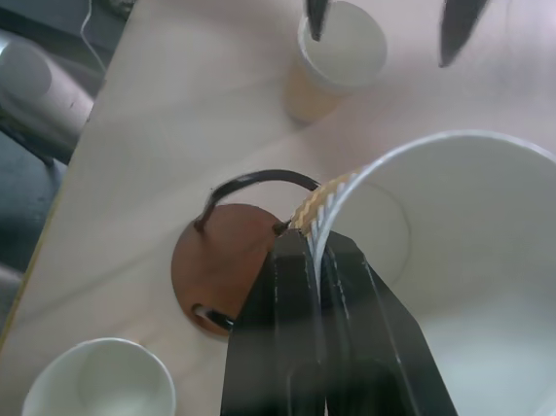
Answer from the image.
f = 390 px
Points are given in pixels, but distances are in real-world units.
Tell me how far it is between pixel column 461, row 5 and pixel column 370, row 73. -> Roughly 3.7 inches.
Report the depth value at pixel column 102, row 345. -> 9.2 inches or so.
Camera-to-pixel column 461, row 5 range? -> The camera is 7.8 inches from pixel column 461, row 5.
